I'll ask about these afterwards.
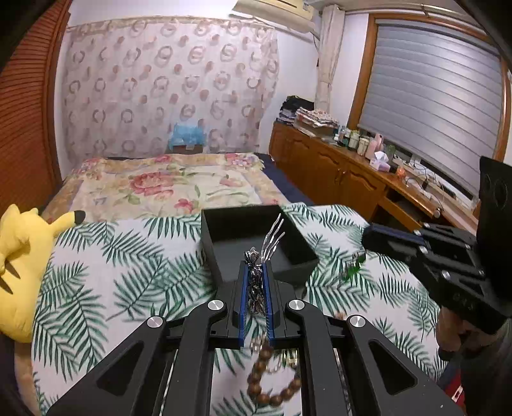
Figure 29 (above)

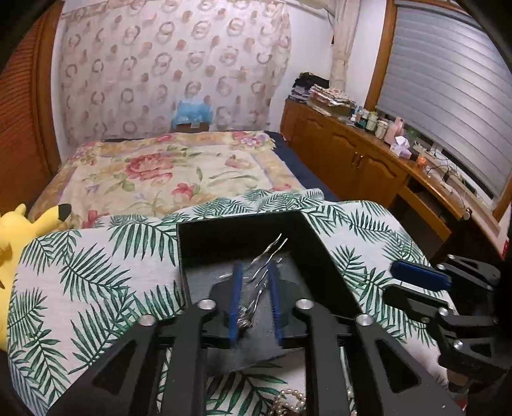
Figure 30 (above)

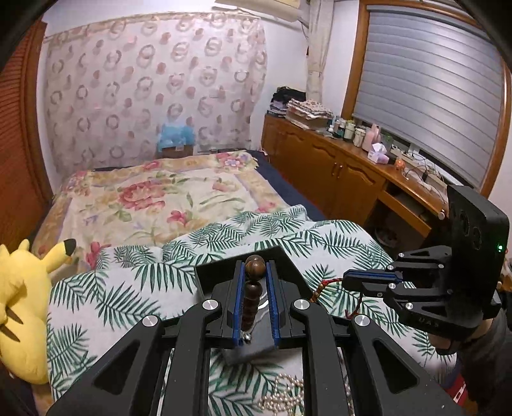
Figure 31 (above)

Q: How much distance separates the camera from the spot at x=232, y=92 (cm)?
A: 168.8 cm
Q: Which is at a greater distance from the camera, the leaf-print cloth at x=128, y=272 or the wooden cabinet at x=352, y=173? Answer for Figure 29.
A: the wooden cabinet
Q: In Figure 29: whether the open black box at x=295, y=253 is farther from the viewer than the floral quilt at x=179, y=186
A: no
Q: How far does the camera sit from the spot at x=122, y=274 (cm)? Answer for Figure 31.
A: 25.6 cm
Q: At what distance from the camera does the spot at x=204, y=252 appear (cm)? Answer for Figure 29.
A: 28.8 cm
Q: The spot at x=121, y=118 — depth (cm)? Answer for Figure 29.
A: 139.0 cm
